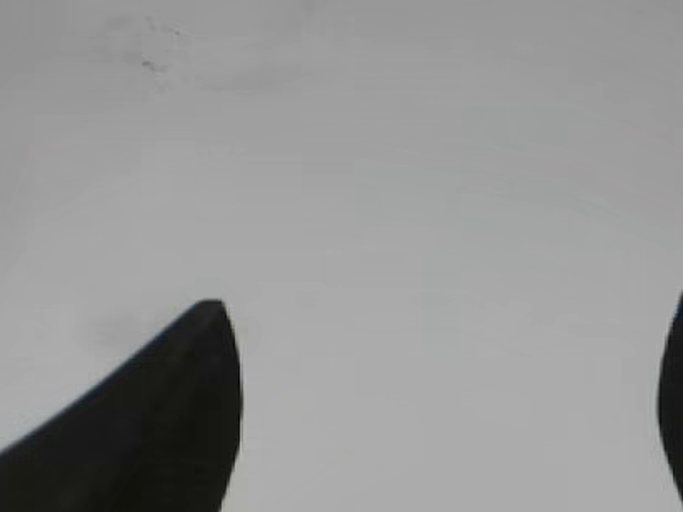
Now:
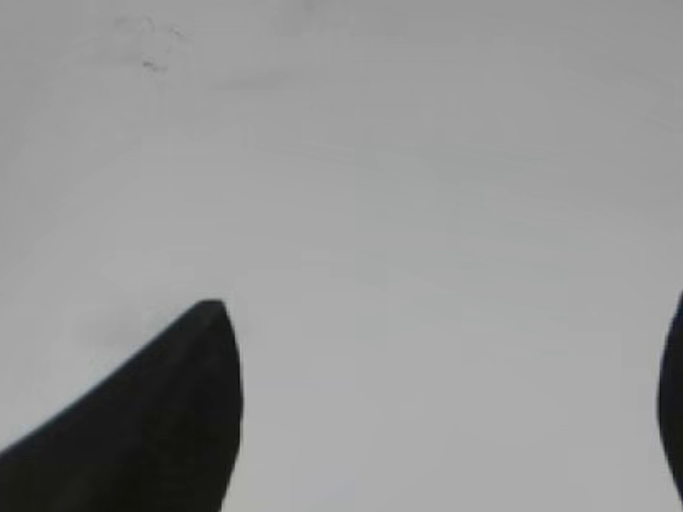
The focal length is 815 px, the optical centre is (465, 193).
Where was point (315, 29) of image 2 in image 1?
[314, 29]
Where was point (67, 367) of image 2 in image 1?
[65, 369]
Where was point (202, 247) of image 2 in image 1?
[200, 248]
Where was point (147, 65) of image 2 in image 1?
[145, 66]
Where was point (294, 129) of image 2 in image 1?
[292, 129]
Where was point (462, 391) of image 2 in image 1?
[461, 392]
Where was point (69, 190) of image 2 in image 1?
[67, 192]
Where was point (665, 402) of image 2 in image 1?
on the gripper
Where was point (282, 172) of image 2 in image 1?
[280, 173]
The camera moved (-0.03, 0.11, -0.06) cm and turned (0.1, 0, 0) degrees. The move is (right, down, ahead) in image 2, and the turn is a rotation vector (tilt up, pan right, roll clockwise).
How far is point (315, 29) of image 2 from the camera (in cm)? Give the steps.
In image 1: (314, 29)
Lens distortion: small
Corrected for the turn = (314, 29) rotated by (-0.1, 0, 0) degrees = (314, 30)
Parallax in x = 314 - 315 = -1 px, too small to triangulate
Depth by eye ~ 45.5 cm
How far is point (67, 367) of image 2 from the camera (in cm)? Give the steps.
In image 1: (65, 369)
Lens distortion: small
Corrected for the turn = (65, 369) rotated by (-0.1, 0, 0) degrees = (65, 370)
Parallax in y = 370 - 367 = 3 px, too small to triangulate
Depth by eye ~ 32.6 cm
